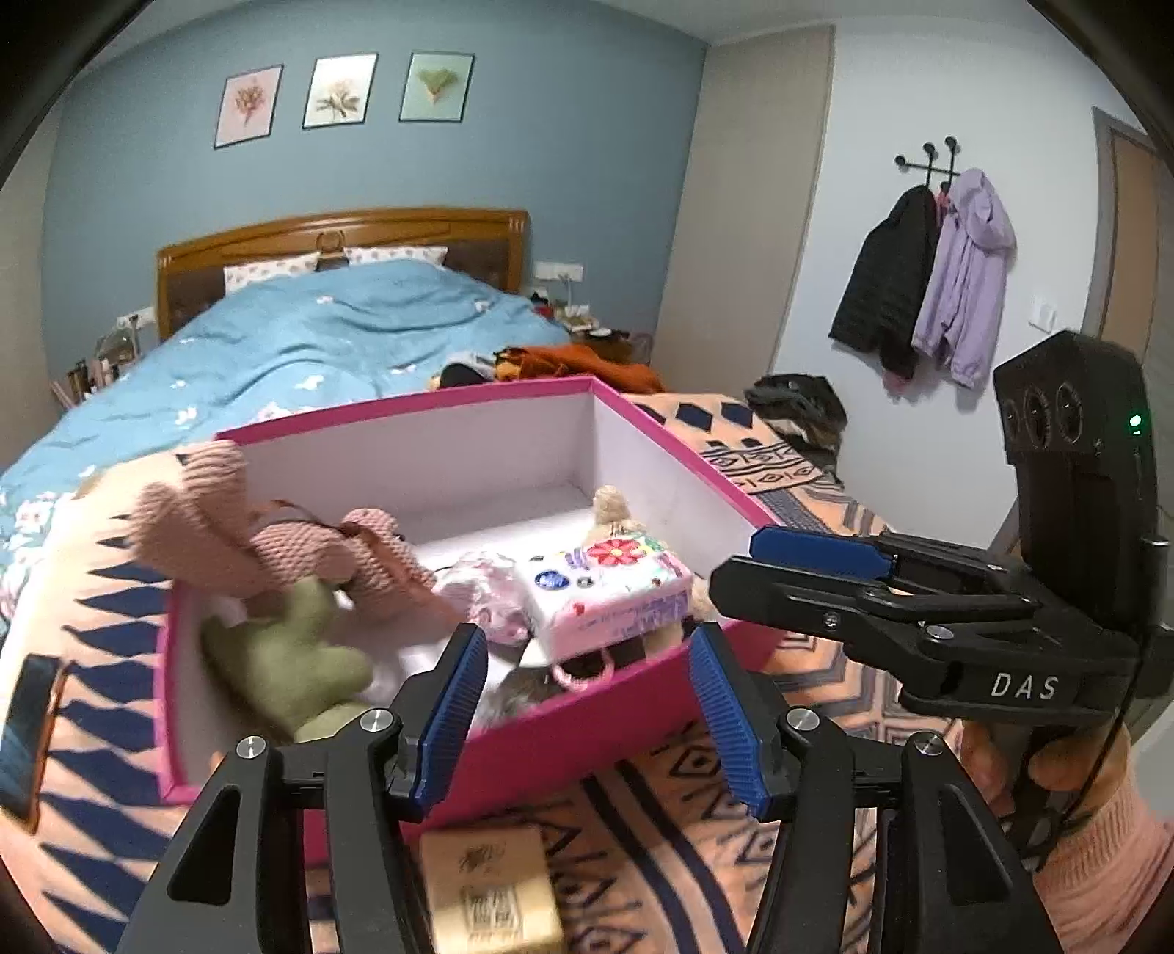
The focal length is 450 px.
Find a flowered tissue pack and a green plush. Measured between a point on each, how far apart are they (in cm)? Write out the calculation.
Flowered tissue pack: at (610, 595), depth ≈ 19.2 cm
Green plush: at (294, 661), depth ≈ 15.3 cm
Difference across the image ≈ 13.5 cm
Depth difference = 19.2 - 15.3 = 3.9 cm
Straight-line distance = √(difference across the image² + depth difference²) = √(13.5² + 3.9²) = 14.1 cm
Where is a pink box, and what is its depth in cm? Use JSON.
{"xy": [558, 734], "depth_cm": 14.5}
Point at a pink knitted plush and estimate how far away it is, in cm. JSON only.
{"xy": [279, 544], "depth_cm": 18.7}
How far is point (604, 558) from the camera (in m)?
0.22
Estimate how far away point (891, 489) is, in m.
1.34
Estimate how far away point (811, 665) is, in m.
0.29
